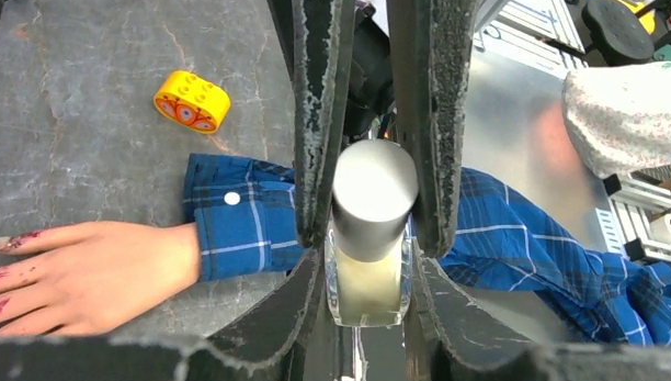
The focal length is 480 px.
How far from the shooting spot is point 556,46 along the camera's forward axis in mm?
909

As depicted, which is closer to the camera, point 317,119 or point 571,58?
point 317,119

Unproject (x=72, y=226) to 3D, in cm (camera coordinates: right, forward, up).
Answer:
(-19.6, 37.3, -2.7)

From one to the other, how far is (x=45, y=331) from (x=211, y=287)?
0.120 meters

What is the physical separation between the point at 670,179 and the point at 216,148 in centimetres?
74.3

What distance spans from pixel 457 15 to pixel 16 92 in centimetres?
46.9

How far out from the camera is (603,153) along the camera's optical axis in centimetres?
67.8

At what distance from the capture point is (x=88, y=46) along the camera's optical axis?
0.482 m

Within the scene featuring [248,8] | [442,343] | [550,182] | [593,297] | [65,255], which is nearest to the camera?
[442,343]

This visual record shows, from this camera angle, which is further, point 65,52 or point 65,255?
point 65,52

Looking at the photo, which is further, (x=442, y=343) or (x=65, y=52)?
(x=65, y=52)

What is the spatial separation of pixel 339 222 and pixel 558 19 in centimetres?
106.4

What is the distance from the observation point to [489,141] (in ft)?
2.182

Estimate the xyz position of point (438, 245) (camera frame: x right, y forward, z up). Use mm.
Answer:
(19, 84, -10)

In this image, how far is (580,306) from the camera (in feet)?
1.733

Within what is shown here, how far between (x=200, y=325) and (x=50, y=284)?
110 mm

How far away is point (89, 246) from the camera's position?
360 mm

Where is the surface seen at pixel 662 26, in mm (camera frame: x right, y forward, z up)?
(2401, 3245, 1200)

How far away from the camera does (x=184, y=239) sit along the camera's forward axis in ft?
1.239

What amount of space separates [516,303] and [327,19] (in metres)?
0.534

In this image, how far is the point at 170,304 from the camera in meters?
0.393

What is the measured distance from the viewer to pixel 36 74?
447 mm

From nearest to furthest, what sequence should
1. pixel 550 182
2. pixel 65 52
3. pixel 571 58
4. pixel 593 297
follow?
pixel 65 52 < pixel 593 297 < pixel 550 182 < pixel 571 58
